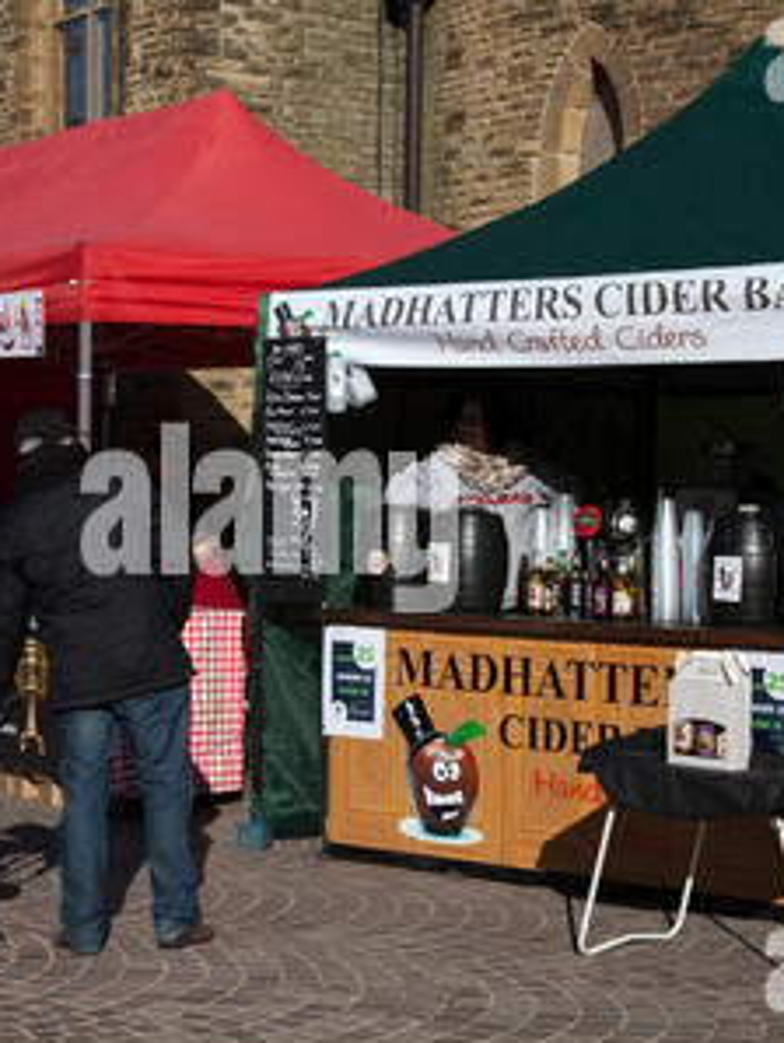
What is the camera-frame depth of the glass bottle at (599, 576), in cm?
748.4
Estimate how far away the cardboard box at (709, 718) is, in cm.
602.3
